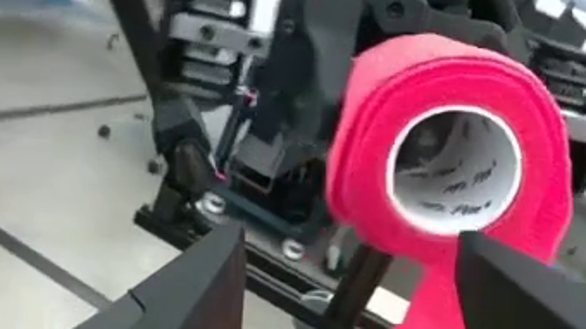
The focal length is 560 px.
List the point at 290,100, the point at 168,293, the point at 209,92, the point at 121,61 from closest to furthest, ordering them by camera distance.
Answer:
the point at 168,293, the point at 290,100, the point at 209,92, the point at 121,61

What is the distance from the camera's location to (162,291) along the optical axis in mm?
74

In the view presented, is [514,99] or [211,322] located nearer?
[211,322]

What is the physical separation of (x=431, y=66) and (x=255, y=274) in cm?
58.4

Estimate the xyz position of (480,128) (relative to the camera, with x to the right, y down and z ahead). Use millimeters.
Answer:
(41, -8, 122)

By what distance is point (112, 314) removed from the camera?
68 millimetres

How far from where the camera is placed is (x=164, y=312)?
0.069 meters

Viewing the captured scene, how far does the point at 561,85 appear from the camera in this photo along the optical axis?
0.220 metres

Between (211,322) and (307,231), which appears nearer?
(211,322)

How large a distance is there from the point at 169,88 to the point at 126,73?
404.8 cm

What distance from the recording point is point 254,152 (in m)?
2.701

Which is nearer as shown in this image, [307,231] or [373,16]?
[373,16]

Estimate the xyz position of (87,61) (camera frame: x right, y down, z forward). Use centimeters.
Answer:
(-145.5, -73.1, 392.2)

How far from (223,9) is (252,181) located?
256.1 centimetres

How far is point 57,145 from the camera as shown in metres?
2.640

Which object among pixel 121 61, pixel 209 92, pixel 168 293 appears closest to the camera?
pixel 168 293

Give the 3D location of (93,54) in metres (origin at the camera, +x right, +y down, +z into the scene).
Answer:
(-1.494, -0.828, 4.166)

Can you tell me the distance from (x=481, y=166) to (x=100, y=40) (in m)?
4.822

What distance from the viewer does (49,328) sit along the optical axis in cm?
162.6

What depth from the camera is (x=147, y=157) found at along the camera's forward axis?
293.7 centimetres

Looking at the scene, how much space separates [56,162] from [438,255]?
2.617 meters

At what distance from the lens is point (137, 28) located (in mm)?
591

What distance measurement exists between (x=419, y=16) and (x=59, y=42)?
4.311m
